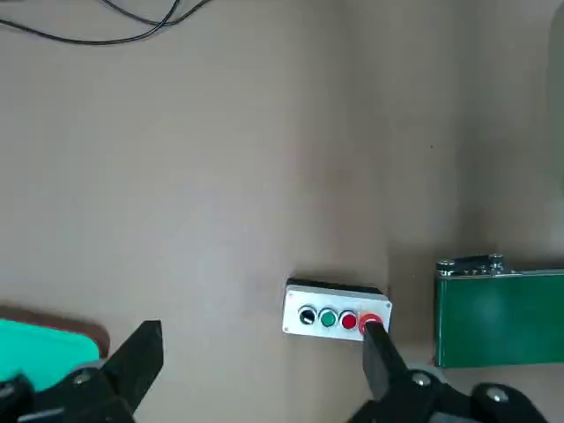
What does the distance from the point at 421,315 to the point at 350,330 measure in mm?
165

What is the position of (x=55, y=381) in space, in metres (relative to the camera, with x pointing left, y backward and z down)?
(0.406, -0.603, 0.293)

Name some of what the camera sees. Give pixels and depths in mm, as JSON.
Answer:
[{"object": "control box", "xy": [334, 311], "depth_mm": 539}, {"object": "counter", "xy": [220, 133], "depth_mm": 578}]

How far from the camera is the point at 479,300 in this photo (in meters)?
0.55

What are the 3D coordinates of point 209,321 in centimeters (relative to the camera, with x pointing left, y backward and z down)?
(13.3, -61.2, 18.8)

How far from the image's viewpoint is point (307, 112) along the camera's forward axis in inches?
22.71

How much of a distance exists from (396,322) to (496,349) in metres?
0.16

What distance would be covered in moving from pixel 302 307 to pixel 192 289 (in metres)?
0.20

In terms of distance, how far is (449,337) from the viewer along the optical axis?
557 millimetres

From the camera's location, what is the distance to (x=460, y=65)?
573 millimetres

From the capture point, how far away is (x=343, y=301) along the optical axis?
545mm

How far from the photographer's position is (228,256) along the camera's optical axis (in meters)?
0.60

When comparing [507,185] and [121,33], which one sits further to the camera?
[507,185]

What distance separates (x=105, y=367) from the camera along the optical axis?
105 millimetres

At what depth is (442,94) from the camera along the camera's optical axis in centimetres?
57.8

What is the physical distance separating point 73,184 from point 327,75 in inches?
18.51
